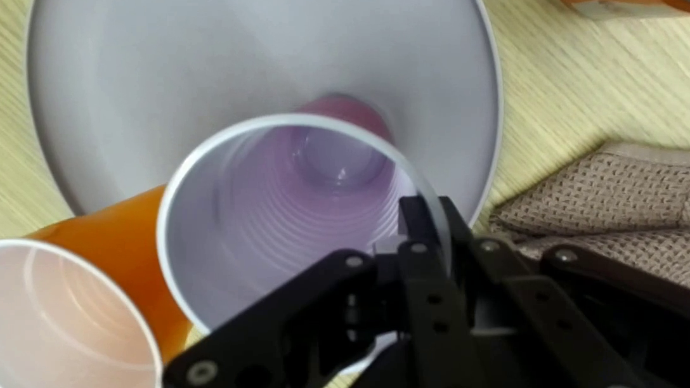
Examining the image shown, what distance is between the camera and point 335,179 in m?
0.258

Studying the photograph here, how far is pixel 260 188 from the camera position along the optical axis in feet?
0.719

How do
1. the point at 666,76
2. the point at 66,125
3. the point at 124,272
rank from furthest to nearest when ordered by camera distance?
the point at 66,125 → the point at 666,76 → the point at 124,272

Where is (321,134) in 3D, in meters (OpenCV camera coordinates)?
(-0.013, -0.032, 0.250)

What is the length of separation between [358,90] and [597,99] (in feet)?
0.380

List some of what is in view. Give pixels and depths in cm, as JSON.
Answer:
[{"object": "brown cloth", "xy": [631, 196], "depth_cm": 22.7}, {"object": "orange cup", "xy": [124, 259], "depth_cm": 17.3}]

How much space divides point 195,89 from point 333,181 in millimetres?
92

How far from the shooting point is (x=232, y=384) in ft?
0.278

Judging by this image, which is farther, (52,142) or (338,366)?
(52,142)

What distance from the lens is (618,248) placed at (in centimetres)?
22.7

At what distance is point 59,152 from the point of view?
281 mm

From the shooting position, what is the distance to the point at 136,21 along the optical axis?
25.0 cm

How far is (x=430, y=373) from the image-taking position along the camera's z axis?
7.6 cm

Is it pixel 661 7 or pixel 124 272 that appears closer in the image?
pixel 661 7

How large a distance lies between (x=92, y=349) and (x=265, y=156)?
118 millimetres

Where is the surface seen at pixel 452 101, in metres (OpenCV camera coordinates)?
(0.054, -0.046, 0.231)

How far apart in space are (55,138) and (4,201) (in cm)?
7.5

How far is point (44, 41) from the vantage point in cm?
26.1
